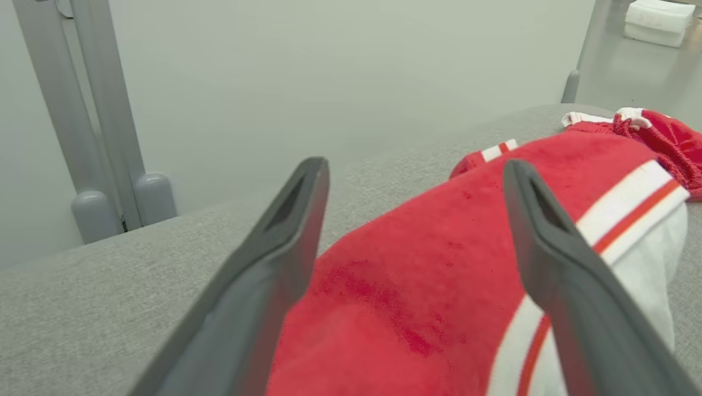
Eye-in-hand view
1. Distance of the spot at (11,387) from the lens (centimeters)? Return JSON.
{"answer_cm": 22.1}
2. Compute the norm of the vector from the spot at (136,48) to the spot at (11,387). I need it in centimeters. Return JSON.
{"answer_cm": 39.7}
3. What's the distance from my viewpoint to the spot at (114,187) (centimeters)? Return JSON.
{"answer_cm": 58.6}
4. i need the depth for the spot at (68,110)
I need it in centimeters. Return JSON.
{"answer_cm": 51.1}
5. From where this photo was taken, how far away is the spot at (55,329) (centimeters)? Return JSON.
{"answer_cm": 24.9}
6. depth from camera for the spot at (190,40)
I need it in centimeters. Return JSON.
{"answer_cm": 53.4}
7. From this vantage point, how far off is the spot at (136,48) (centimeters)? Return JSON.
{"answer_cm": 51.1}
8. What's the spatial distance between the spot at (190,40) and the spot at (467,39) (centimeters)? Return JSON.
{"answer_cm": 47.5}
